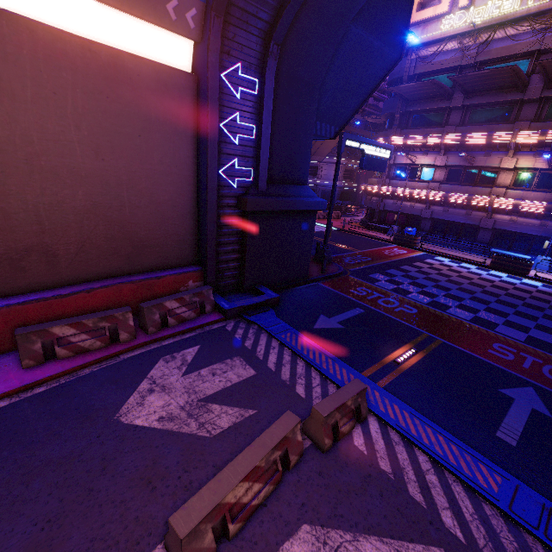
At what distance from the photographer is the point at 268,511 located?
4.40m

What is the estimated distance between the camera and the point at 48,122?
677 cm

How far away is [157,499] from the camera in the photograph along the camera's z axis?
14.5 feet

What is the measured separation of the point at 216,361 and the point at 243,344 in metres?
1.13

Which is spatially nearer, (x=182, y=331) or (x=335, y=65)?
(x=182, y=331)

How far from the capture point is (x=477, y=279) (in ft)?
57.3

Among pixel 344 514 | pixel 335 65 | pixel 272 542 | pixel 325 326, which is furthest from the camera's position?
pixel 335 65

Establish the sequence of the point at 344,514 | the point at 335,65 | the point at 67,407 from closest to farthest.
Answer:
the point at 344,514, the point at 67,407, the point at 335,65

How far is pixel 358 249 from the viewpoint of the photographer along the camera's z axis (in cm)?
2205

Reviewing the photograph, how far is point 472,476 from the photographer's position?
5.16m

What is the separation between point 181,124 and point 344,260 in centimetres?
1293

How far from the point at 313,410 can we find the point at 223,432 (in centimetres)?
190

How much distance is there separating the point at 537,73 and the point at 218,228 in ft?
86.7

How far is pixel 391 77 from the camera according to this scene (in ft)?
91.3

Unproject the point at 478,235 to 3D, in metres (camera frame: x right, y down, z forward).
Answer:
(17.68, -3.51, 24.12)

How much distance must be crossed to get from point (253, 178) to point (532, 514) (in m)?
11.1

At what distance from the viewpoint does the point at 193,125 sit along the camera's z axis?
9.16 metres

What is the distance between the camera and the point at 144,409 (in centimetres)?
599

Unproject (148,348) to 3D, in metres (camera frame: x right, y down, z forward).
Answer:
(-3.66, 2.10, 7.94)

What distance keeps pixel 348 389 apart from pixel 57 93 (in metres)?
9.81

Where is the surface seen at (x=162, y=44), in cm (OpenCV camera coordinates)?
(-334, -681, 812)

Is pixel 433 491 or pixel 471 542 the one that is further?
pixel 433 491

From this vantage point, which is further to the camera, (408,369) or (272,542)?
(408,369)
